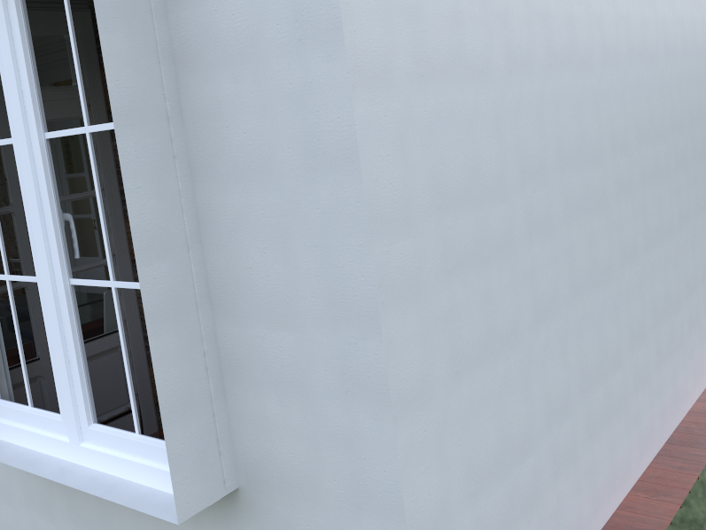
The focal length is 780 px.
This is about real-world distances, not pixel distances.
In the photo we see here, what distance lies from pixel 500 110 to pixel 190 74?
1.07 meters

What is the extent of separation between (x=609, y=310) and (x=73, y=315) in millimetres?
2257

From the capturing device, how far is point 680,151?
14.4ft

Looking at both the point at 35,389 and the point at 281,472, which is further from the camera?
the point at 35,389

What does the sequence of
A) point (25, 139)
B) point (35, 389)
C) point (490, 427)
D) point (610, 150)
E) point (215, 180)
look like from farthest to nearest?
point (35, 389), point (610, 150), point (25, 139), point (490, 427), point (215, 180)

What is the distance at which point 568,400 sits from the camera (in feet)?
10.4

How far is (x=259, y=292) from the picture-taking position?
2.47m

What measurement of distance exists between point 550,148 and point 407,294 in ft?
3.64

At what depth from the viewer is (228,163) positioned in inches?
95.5

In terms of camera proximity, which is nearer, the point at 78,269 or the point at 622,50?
the point at 622,50

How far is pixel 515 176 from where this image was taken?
2.82 m

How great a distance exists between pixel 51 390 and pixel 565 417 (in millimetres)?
2989

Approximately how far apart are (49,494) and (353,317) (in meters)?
2.12

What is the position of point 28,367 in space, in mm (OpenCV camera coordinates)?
(-1837, 575, 4534)

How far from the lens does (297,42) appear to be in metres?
2.15

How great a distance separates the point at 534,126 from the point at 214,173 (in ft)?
4.06

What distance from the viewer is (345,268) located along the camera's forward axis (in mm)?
2230

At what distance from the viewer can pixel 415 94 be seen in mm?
2308

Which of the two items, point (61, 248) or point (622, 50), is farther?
point (622, 50)

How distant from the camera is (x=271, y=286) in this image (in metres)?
2.43

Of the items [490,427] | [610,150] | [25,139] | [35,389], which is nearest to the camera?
[490,427]

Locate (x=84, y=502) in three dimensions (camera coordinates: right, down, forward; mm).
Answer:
(-1138, 1004, 3445)

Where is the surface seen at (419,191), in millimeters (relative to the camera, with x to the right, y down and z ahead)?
(199, -218, 2335)
